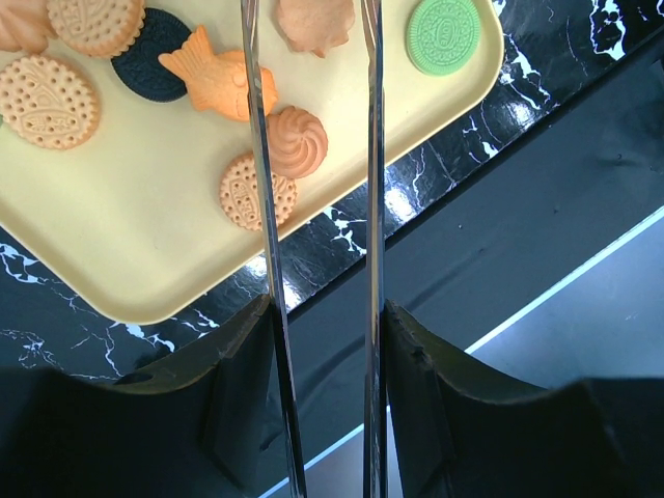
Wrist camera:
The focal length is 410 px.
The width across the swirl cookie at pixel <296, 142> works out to 3.5 cm.
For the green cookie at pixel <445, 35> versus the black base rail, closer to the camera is the green cookie.
